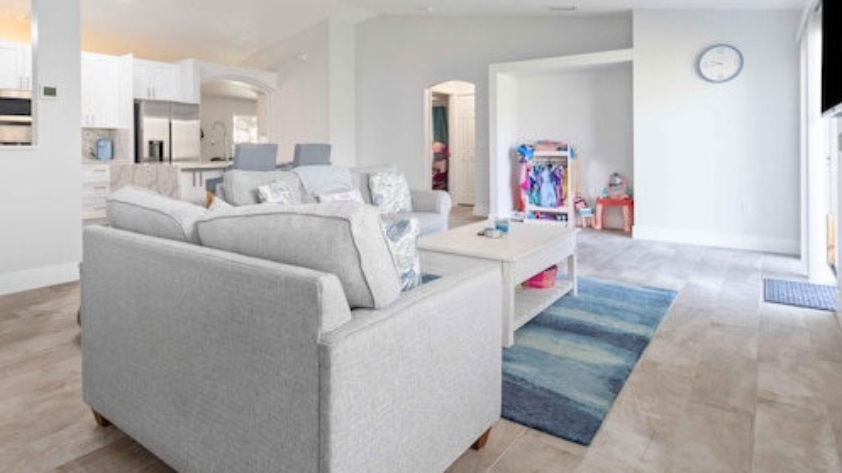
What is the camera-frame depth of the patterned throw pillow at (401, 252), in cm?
167.0
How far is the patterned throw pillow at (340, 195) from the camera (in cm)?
413.7
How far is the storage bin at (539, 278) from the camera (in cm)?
344.4
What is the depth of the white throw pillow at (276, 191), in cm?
363.6
